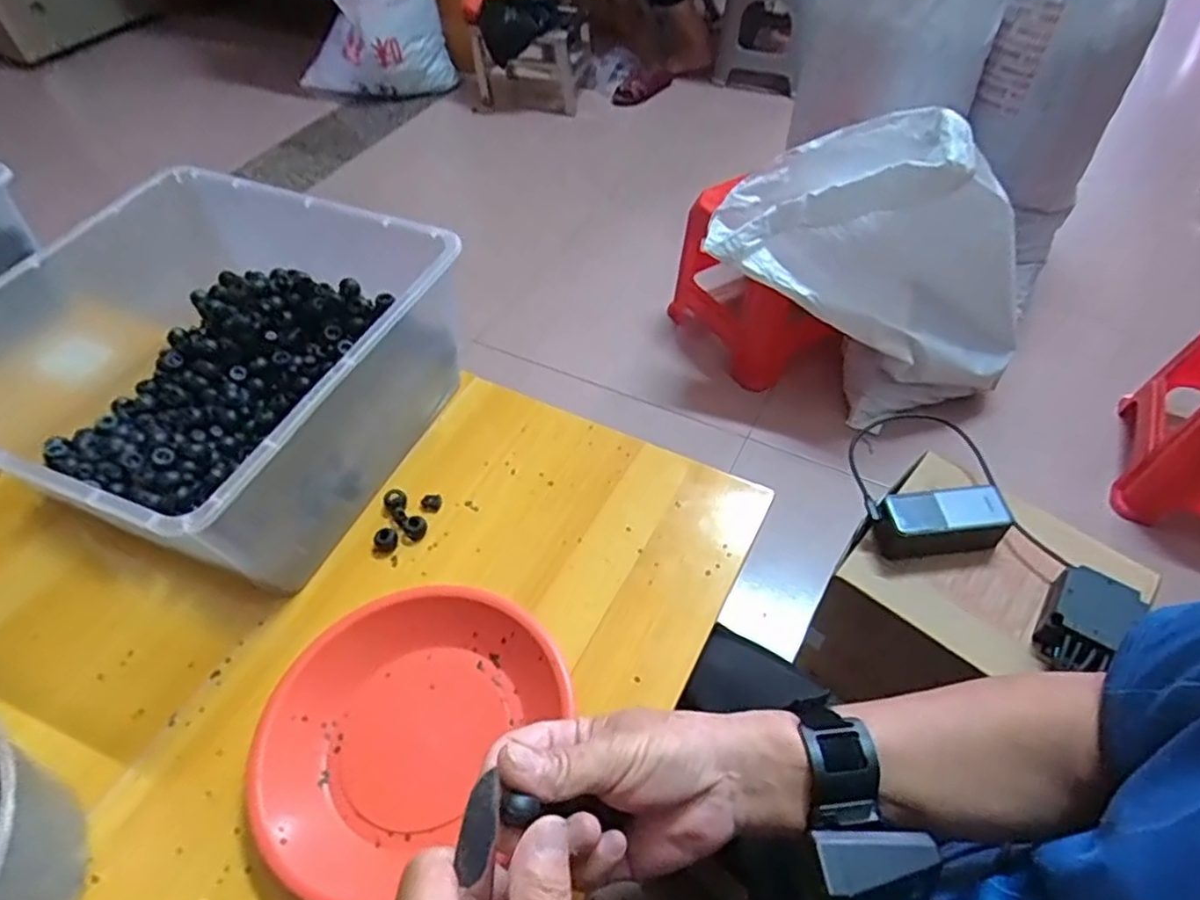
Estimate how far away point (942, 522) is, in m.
0.729
